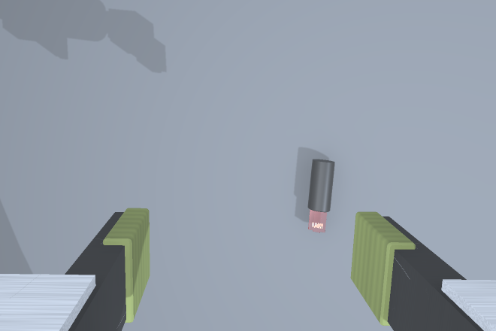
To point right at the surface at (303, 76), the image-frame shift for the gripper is up.
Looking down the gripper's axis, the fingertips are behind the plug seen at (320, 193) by five inches.
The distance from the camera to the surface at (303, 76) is ten inches.
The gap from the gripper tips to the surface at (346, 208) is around six inches.
